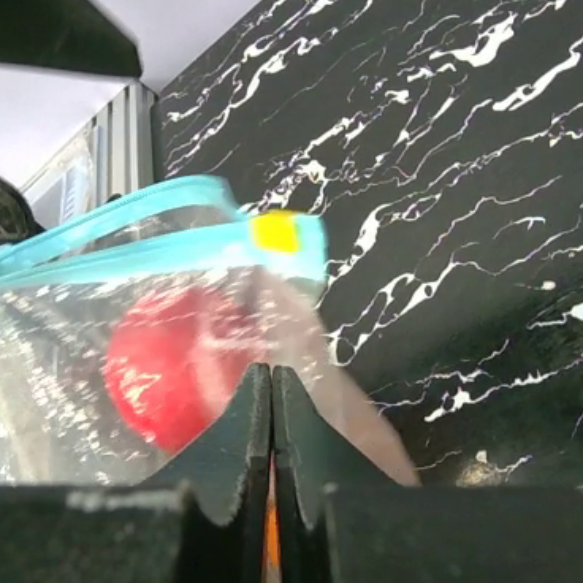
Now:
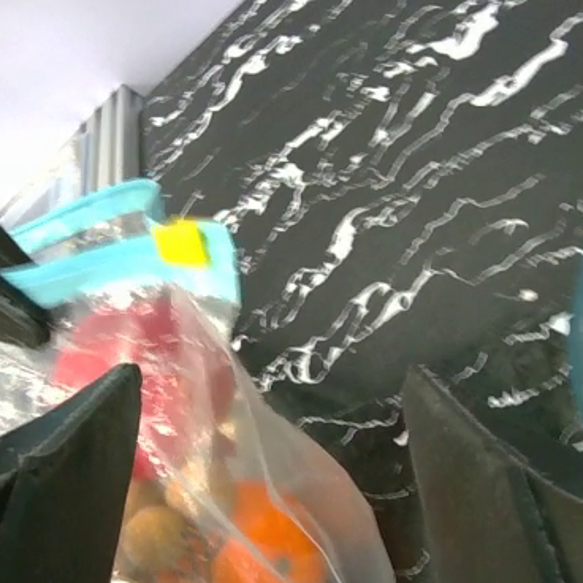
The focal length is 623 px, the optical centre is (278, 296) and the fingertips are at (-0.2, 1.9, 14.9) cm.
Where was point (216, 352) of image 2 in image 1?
[304, 328]
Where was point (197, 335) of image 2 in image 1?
[287, 313]
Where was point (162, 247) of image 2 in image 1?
[256, 234]
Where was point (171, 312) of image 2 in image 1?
[261, 293]
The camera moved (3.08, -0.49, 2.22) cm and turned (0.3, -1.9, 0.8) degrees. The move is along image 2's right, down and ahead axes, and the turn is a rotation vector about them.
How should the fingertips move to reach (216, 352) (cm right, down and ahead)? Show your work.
Match in image 1: (304, 328)
Lens distortion: small
Corrected for the turn = (304, 328) rotated by (-0.3, 1.9, -0.8) degrees = (325, 331)
Parallax in x = 325 - 216 = 109 px
Pixels from centre = 325 - 278 = 47 px
Depth = (focal length · move right - pixels from centre · move ahead) / parallax = (623 · 3.08 - 47 · 2.22) / 109 = (1918.84 - 104.34) / 109 = 1814.5 / 109 = 16.6 cm
Right of the camera = (x - centre x) · depth / focal length = (216 - 278) · 16.6 / 623 = -1.7 cm
Down from the camera = (y - centre y) · depth / focal length = (352 - 296) · 16.6 / 623 = 1.5 cm
From the fingertips = (right, down, depth) - fingertips = (-1.7, 1.5, 16.6) - (-0.2, 1.9, 14.9) = (-1.5, -0.4, 1.7) cm
Is that point where the fingertips would close? maybe
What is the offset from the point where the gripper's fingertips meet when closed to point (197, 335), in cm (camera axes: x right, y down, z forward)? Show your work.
Match in image 1: (287, 313)
Lens distortion: small
Corrected for the turn = (287, 313) rotated by (-0.3, 1.9, -0.8) degrees = (308, 316)
Parallax in x = 308 - 197 = 111 px
Pixels from centre = 308 - 278 = 30 px
Depth = (focal length · move right - pixels from centre · move ahead) / parallax = (623 · 3.08 - 30 · 2.22) / 111 = (1918.84 - 66.6) / 111 = 1852.24 / 111 = 16.7 cm
Right of the camera = (x - centre x) · depth / focal length = (197 - 278) · 16.7 / 623 = -2.2 cm
Down from the camera = (y - centre y) · depth / focal length = (335 - 296) · 16.7 / 623 = 1.0 cm
From the fingertips = (right, down, depth) - fingertips = (-2.2, 1.0, 16.7) - (-0.2, 1.9, 14.9) = (-2.0, -0.9, 1.8) cm
Is that point where the fingertips would close? no
